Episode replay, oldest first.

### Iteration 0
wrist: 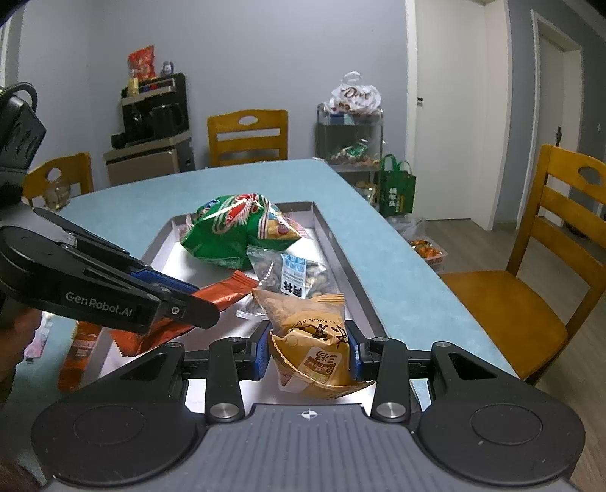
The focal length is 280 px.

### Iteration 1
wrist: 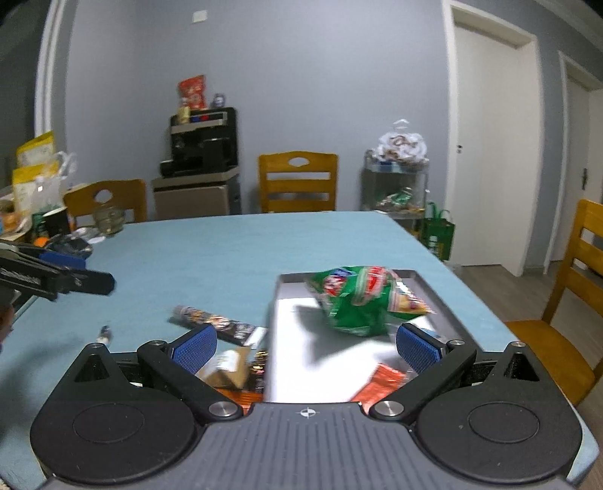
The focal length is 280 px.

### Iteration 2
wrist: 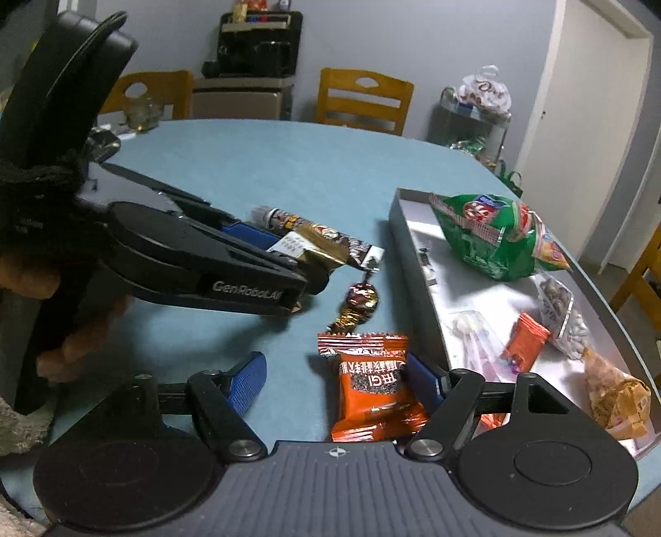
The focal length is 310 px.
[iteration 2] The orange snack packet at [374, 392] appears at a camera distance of 5.0 inches.
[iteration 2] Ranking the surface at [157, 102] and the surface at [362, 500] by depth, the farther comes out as the surface at [157, 102].
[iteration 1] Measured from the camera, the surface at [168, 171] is 51.6 inches away.
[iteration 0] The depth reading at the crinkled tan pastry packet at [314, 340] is 4.5 inches.
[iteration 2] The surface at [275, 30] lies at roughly 40.6 inches from the camera.
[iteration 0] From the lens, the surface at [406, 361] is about 3.2 inches away.
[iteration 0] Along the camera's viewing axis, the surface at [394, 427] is 2.0 inches out.
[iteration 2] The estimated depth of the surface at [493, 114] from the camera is 44.0 inches.
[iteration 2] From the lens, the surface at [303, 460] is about 2.1 inches away.
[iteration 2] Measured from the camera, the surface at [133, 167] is 15.5 inches away.
